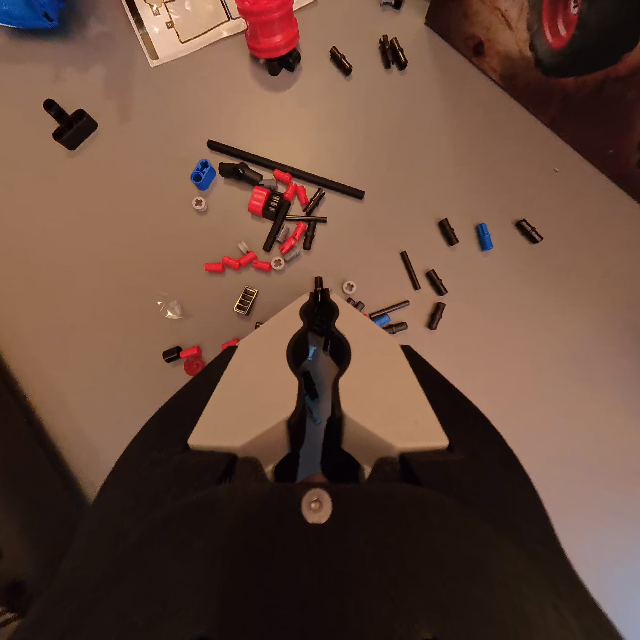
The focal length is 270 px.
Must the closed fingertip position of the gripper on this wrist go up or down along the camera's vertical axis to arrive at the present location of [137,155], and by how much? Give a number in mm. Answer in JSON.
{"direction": "up", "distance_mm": 81}

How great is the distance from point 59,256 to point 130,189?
56mm

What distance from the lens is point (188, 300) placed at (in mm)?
156

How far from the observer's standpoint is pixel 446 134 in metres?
0.159

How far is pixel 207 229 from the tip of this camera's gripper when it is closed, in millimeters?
77

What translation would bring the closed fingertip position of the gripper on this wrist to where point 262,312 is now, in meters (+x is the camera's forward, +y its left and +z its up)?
(0.003, 0.034, -0.011)

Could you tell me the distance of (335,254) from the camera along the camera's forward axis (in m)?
0.157

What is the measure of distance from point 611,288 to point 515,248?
0.196 ft

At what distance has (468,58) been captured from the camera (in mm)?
158

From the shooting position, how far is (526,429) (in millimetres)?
154

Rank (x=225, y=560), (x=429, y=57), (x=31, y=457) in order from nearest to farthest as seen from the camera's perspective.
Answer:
(x=225, y=560)
(x=31, y=457)
(x=429, y=57)

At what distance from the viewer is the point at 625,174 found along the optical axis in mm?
149

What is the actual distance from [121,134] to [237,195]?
77mm

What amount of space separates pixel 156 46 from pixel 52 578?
290mm

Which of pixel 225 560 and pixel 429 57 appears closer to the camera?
pixel 225 560

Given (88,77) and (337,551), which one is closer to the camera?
(337,551)

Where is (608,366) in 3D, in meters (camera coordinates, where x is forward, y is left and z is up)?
(0.155, -0.167, -0.027)

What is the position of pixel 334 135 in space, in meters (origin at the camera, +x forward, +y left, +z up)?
(0.159, -0.009, 0.109)

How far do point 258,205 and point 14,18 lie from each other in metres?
0.166

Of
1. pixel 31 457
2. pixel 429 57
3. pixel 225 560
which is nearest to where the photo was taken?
pixel 225 560

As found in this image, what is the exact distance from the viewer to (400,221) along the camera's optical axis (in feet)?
0.517

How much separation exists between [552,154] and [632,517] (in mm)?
213

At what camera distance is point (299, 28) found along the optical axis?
16.0 centimetres

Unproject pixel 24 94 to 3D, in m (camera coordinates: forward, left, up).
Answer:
(0.157, 0.173, 0.132)

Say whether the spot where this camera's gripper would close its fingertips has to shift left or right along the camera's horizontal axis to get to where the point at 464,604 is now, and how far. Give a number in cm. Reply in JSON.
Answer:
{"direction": "right", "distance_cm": 2.0}

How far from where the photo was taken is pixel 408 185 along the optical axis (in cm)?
15.8

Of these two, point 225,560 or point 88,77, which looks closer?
point 225,560
